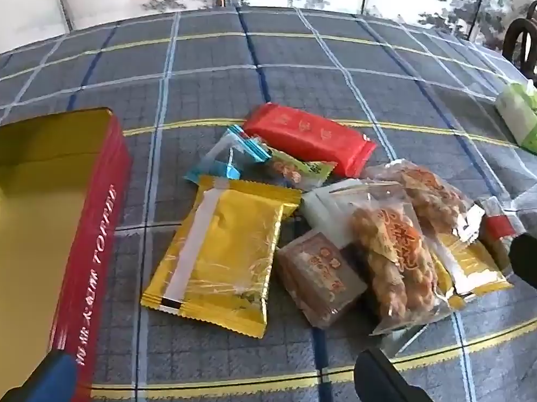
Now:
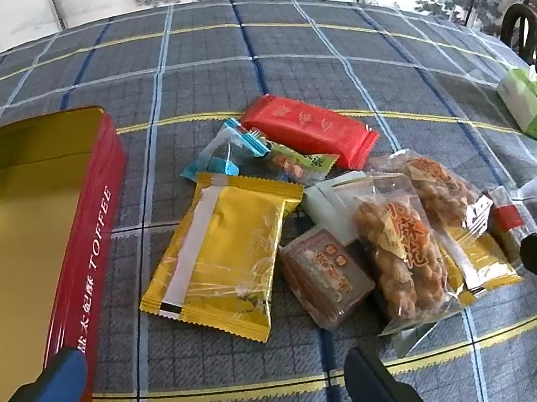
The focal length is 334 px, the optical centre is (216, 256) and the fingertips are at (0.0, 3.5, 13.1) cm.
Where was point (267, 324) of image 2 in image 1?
[263, 321]
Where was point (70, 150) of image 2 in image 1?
[77, 150]
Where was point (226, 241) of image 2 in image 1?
[225, 241]
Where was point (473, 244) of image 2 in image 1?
[464, 251]
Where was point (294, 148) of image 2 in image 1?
[293, 155]
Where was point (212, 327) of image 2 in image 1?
[210, 322]
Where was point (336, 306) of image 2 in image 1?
[329, 305]
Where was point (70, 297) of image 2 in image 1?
[74, 290]
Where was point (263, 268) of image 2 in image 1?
[260, 268]
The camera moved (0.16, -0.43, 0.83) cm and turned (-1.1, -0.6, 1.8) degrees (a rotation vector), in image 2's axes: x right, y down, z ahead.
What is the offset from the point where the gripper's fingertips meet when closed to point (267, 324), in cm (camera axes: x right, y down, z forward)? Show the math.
Match in image 1: (263, 321)
Lens distortion: small
With the camera's turn undone = (263, 321) rotated by (1.1, 0.6, -1.8) degrees = (268, 313)
Disparity in y = 313 − 324 = -11 px
Pixels from centre = 313 − 256 = 57 px
Depth = (focal length × move down − pixels from centre × move ahead) ÷ disparity = (334 × (-0.43) − 57 × 0.83) ÷ (-11) = (-143.62 − 47.31) ÷ (-11) = -190.93 ÷ (-11) = 17.4 cm
Right of the camera = (x − centre x) × depth ÷ focal length = (267 − 216) × 17.4 ÷ 334 = 2.7 cm
Down from the camera = (y − centre y) × depth ÷ focal length = (324 − 256) × 17.4 ÷ 334 = 3.5 cm
Offset = (right, down, depth) − fingertips = (2.7, 3.5, 17.4) − (0.0, 3.5, 13.1) = (2.7, 0.0, 4.3) cm
If I closed now, would that point be between the fingertips? no
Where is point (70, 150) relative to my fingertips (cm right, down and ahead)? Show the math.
Match in image 1: (77, 150)
Lens distortion: too large to triangulate
Estimated depth ≈ 25.3 cm
Right of the camera ≈ -12.4 cm
Down from the camera ≈ -9.0 cm
Offset = (right, down, depth) − fingertips = (-12.4, -9.0, 25.3) − (0.0, 3.5, 13.1) = (-12.4, -12.5, 12.2) cm
If I closed now, would that point be between the fingertips? no
